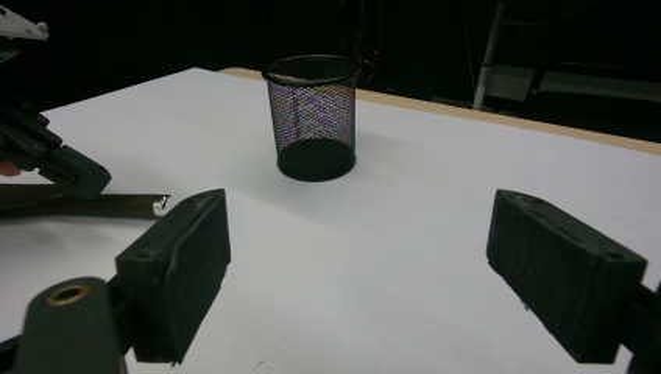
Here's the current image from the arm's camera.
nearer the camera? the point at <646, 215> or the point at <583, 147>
point at <646, 215>
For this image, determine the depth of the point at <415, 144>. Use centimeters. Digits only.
38.8
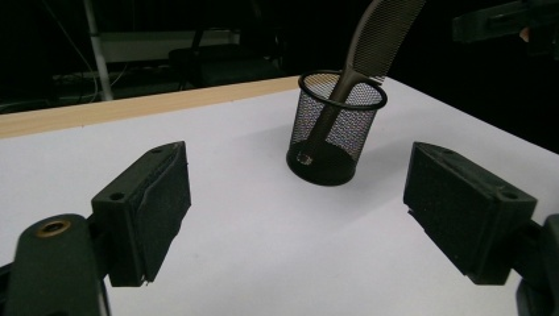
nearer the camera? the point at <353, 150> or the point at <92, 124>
point at <353, 150>
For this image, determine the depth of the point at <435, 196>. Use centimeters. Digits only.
9.0
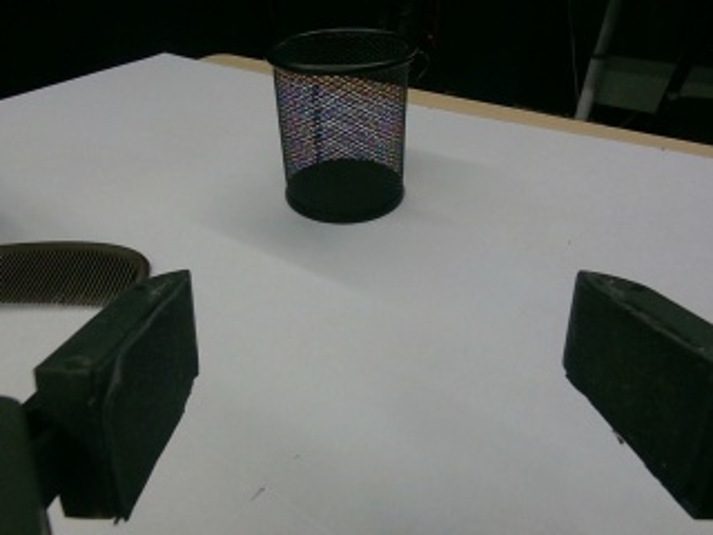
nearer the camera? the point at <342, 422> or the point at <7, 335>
point at <342, 422>
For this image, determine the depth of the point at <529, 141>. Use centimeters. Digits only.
41.0
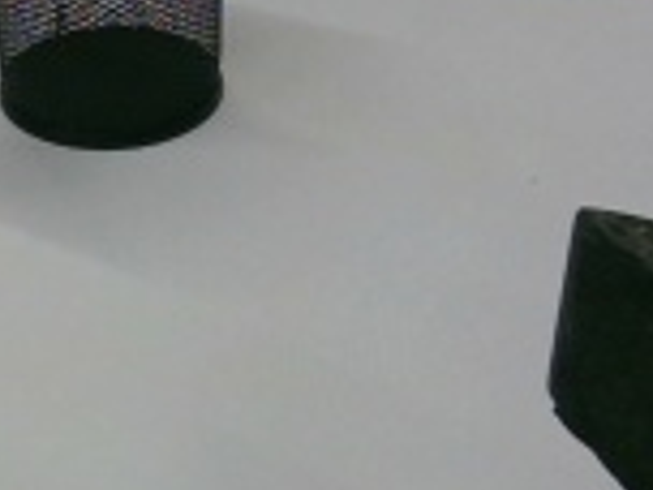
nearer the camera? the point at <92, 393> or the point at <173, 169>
point at <92, 393>
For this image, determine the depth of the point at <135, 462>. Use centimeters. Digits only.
21.7
